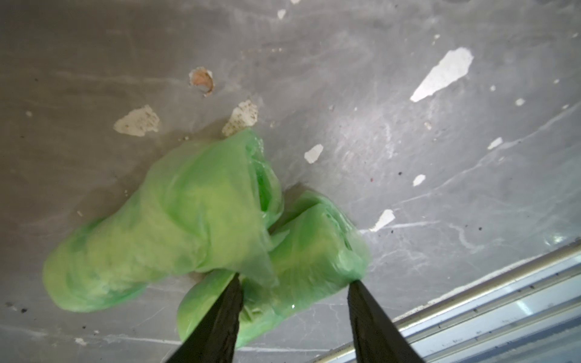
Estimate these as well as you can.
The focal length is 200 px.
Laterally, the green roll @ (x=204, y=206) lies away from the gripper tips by 30 mm left.
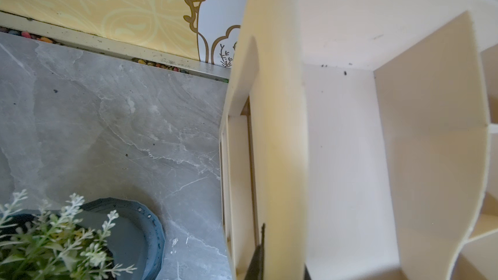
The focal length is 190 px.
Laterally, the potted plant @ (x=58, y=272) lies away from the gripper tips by 144 mm left.
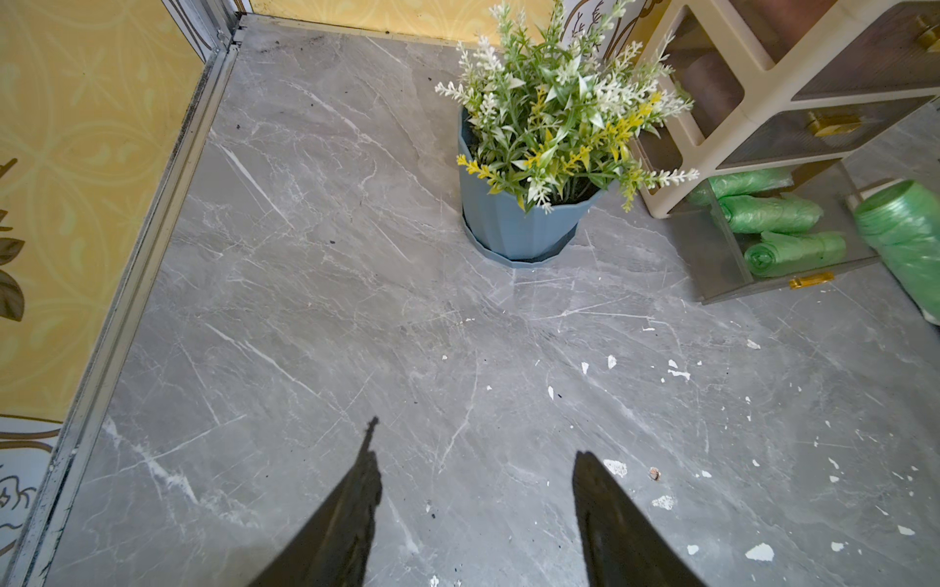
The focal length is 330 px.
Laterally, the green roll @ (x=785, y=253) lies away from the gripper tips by 330 mm right.
